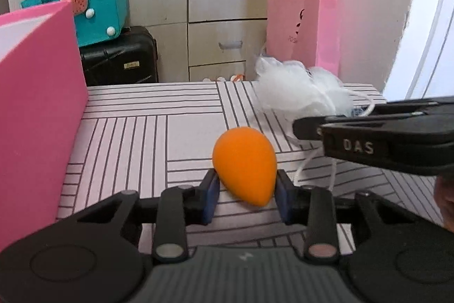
Operator: Please work out how wide the orange sponge located at (244, 159) is.
Robot: 37 millimetres
Operator: Tell me the distance from the camera to the teal tote bag located at (101, 22).
Robot: 636 millimetres
Operator: How far into the scene is the orange sponge located at (244, 159), counting from the camera?
Robot: 141 millimetres
